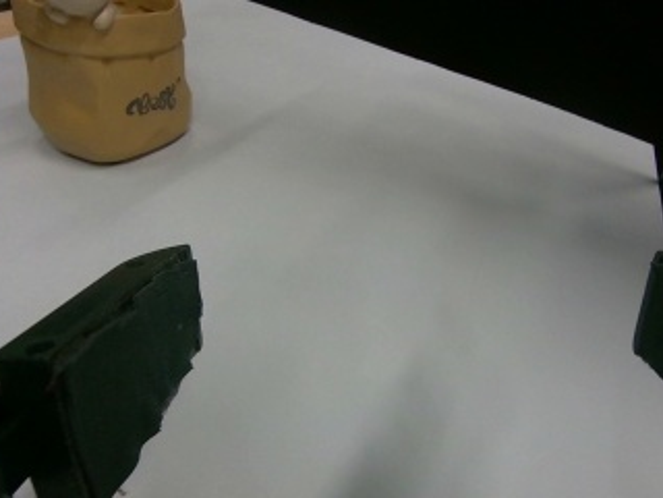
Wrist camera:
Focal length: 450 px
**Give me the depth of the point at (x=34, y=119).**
262 mm

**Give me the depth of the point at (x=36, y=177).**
251 mm

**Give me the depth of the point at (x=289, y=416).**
169 mm

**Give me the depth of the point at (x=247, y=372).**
181 mm

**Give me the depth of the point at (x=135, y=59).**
240 mm

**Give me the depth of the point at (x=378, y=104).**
377 mm

